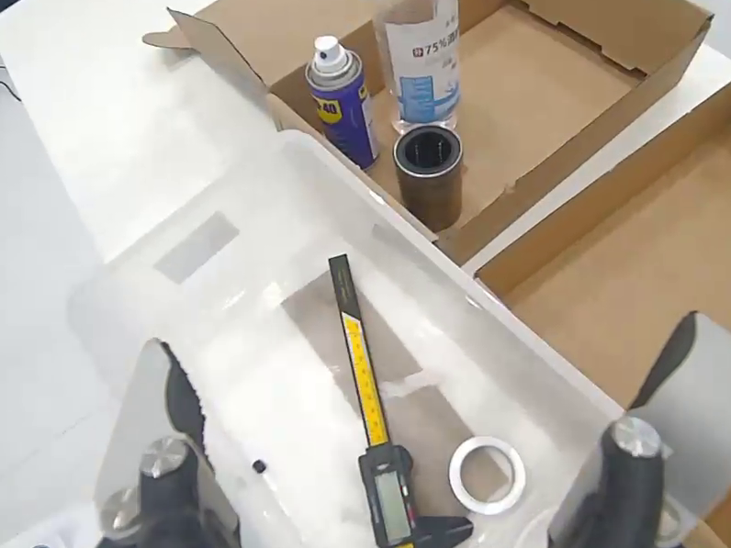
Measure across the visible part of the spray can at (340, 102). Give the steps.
Real size ~ 4.1 cm
Opposite edges: (317, 107), (369, 96)
Size in pixels = sqrt((369 - 317)**2 + (107 - 96)**2) = 53 px
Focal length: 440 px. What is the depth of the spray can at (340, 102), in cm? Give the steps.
Depth = focal length * real size / size in pixels = 440 * 4.1 / 53 = 34.0 cm
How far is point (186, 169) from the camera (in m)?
0.433
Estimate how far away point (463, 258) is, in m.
0.348
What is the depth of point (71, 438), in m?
1.064
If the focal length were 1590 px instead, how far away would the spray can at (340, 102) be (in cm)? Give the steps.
Depth = focal length * real size / size in pixels = 1590 * 4.1 / 53 = 123.0 cm
